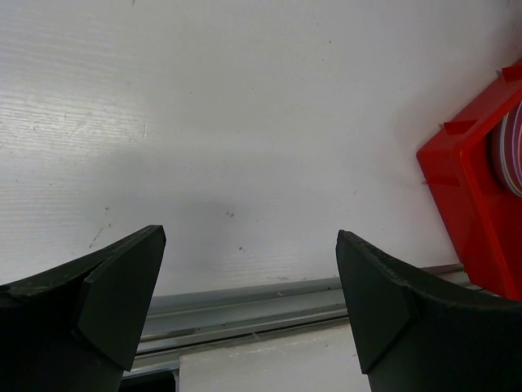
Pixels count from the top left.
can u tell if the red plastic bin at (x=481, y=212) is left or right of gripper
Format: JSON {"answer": "right"}
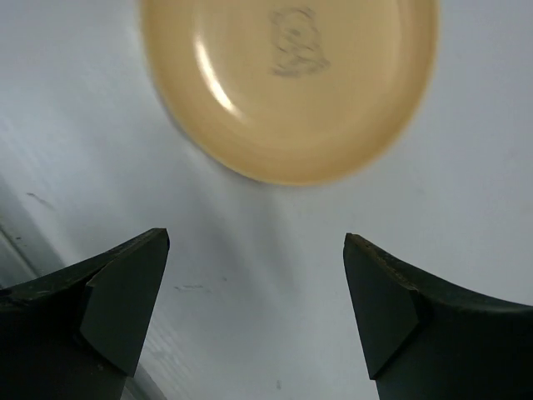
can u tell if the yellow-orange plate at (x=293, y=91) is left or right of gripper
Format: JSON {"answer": "right"}
